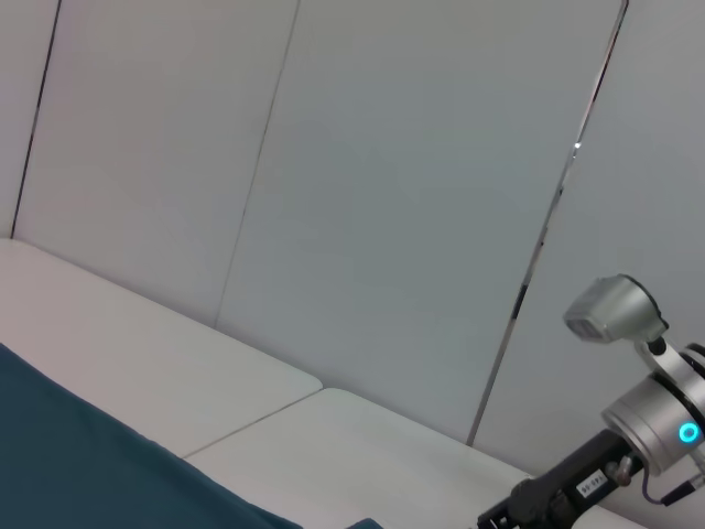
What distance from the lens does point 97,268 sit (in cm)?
103.1

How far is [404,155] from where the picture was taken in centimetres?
82.8

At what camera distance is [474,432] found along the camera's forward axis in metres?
0.81

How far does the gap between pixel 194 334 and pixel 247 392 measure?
0.17m

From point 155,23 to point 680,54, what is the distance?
673mm

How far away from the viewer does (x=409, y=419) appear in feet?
2.76

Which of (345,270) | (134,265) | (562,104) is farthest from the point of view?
(134,265)

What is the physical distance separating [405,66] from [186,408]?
47.2 cm

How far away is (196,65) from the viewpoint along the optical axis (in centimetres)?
93.6

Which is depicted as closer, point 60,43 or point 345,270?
point 345,270

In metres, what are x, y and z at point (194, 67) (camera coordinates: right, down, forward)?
(-0.209, -0.280, 0.938)

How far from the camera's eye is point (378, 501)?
0.62m

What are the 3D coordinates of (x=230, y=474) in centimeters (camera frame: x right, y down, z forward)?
(-10.0, 18.1, 59.2)

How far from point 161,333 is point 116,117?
1.126 ft

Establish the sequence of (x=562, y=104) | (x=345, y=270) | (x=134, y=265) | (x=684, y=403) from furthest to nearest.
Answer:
(x=134, y=265), (x=345, y=270), (x=562, y=104), (x=684, y=403)

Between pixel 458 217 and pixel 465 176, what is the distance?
0.05m

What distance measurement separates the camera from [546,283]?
77.3 centimetres

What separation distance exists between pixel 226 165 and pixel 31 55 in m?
0.35

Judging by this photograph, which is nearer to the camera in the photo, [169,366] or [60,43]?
[169,366]

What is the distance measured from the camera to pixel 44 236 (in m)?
1.06

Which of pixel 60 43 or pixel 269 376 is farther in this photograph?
pixel 60 43

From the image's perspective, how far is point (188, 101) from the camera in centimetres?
94.7

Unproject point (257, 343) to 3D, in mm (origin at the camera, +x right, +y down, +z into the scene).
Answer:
(-123, 104, 935)
